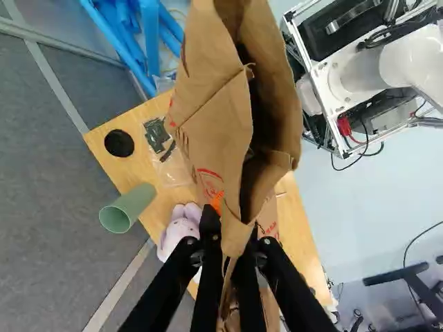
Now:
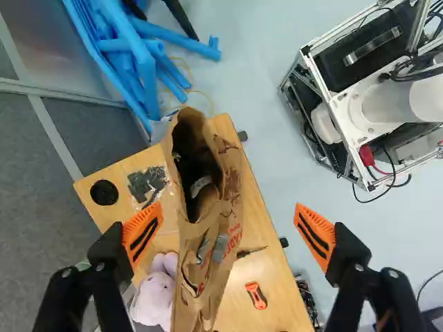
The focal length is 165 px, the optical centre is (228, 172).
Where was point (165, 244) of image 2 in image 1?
[182, 196]
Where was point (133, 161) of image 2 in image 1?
[150, 107]
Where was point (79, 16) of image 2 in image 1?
out of view
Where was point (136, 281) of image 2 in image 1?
[154, 235]
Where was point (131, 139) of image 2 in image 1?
[131, 100]
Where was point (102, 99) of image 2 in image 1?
[97, 53]
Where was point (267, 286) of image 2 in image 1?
[284, 228]
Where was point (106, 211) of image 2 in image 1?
[123, 164]
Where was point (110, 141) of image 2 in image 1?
[111, 100]
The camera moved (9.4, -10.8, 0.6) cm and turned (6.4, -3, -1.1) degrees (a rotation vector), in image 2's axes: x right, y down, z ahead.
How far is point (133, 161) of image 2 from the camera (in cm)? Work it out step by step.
In image 1: (150, 107)
Lens distortion: small
Without the rotation = (150, 107) rotated by (-6.4, 3, 1.1) degrees = (164, 127)
Shift in y = 127 - 161 = -34 px
Pixels from centre = 127 - 172 = -45 px
Depth = (focal length * move down - pixels from centre * move ahead) / shift = (165 * (-10.8) - (-45) * 0.6) / (-34) = (-1782 - (-27)) / (-34) = -1755 / (-34) = 51.6 cm
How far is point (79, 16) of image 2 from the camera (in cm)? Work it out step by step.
In image 1: out of view, so can't triangulate
Depth by eye: about 85.1 cm
